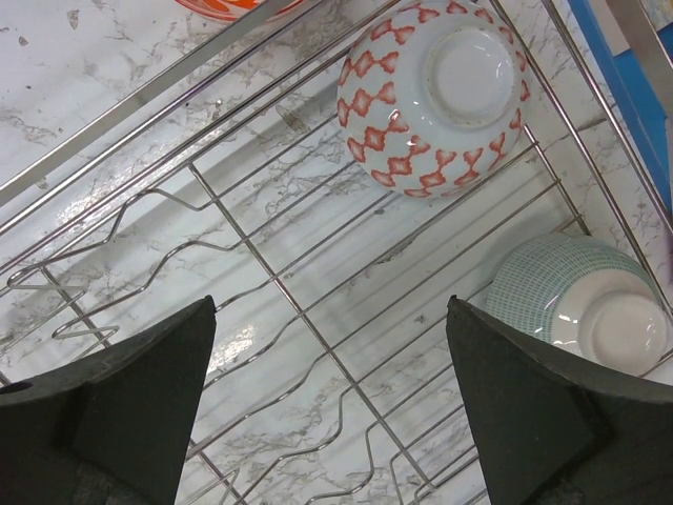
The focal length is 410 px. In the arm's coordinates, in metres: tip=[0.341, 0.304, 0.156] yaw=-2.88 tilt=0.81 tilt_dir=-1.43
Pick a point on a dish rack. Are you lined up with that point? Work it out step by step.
Dish rack: pixel (332, 405)
Going straight down, the gripper lands at: (306, 270)
Gap right in the picture ≈ 0.018 m
Gap up in the picture ≈ -0.101 m
Picture right, in the arm's axes = (cos(yaw), sin(yaw)) = (cos(-2.88), sin(-2.88)) = (-0.966, -0.259)
Picture up, in the arm's axes = (-sin(yaw), cos(yaw)) = (0.259, -0.966)
Move = gap right · picture right + gap up · picture up = 0.018 · (-0.966, -0.259) + (-0.101) · (0.259, -0.966) = (-0.044, 0.093) m
New position = tip + move = (0.341, 0.304) + (-0.044, 0.093) = (0.297, 0.397) m
Length of the move = √((-0.044)² + 0.093²) = 0.103 m
Lined up (within 0.02 m)? 0.103 ≥ 0.02, so no
